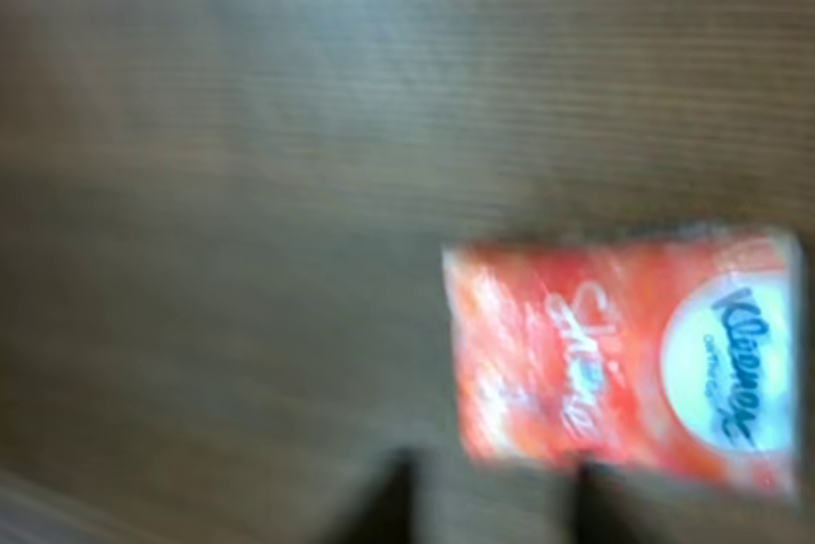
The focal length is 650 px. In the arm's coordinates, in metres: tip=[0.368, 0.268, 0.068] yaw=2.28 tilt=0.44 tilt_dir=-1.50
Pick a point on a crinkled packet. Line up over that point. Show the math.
Crinkled packet: at (628, 335)
Spot straight below the gripper: (573, 365)
Offset right in the picture ≈ 0.012 m
Offset up in the picture ≈ 0.008 m
Picture right, in the arm's axes = (cos(yaw), sin(yaw)) = (cos(2.28), sin(2.28)) = (-0.651, 0.759)
Picture up, in the arm's axes = (-sin(yaw), cos(yaw)) = (-0.759, -0.651)
Move = offset right × picture right + offset up × picture up = 0.012 × (-0.651, 0.759) + 0.008 × (-0.759, -0.651) = (-0.014, 0.004) m
Goal = tip + move = (0.368, 0.268) + (-0.014, 0.004) = (0.354, 0.272) m
Distance to move = √((-0.014)² + 0.004²) = 0.015 m
Lined up already (within 0.02 m)? 0.015 < 0.02, so yes
